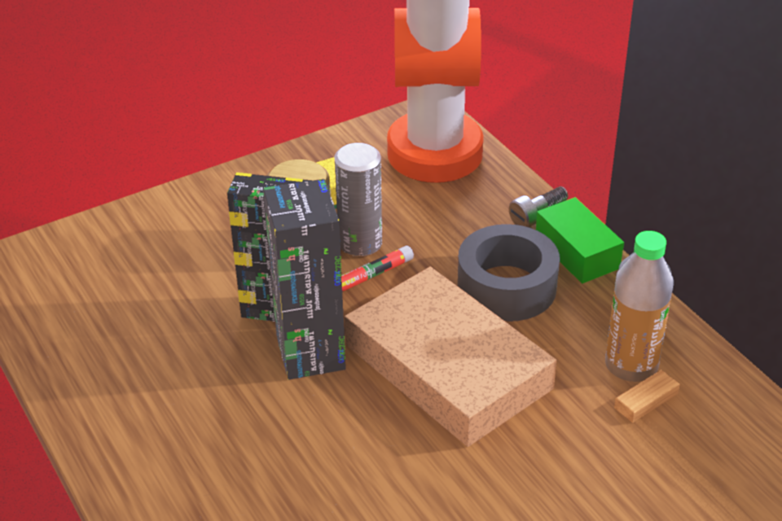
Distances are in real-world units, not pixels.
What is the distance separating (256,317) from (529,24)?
1.94 m

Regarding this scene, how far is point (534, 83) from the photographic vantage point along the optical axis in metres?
3.05

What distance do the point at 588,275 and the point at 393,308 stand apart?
247 millimetres

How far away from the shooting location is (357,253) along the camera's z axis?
156.6 cm

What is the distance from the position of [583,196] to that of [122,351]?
4.816 feet

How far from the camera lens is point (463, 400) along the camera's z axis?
1.33 metres

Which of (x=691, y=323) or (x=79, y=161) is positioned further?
(x=79, y=161)

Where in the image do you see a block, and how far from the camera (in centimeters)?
(647, 396), 137.5 centimeters

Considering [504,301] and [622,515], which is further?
[504,301]

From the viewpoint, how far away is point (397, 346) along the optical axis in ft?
4.57

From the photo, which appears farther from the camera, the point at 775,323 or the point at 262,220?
the point at 775,323

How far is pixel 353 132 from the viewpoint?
176.9 cm

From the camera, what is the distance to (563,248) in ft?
5.07

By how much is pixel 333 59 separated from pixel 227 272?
1.66 m

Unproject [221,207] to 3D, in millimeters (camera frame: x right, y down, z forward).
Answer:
(-212, -67, 1649)

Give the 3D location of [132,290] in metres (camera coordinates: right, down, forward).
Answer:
(-0.301, 0.035, 1.532)

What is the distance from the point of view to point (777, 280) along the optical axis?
6.238 feet

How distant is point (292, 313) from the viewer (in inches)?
53.45
